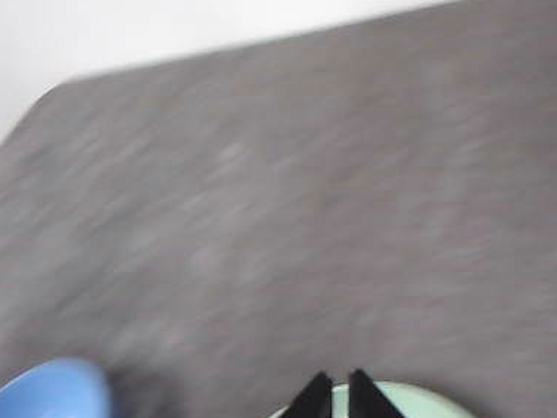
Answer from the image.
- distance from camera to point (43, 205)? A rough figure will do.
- 79 centimeters
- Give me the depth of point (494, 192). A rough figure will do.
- 49 centimeters
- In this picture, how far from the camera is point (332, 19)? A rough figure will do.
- 77 centimeters
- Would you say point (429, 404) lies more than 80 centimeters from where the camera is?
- No
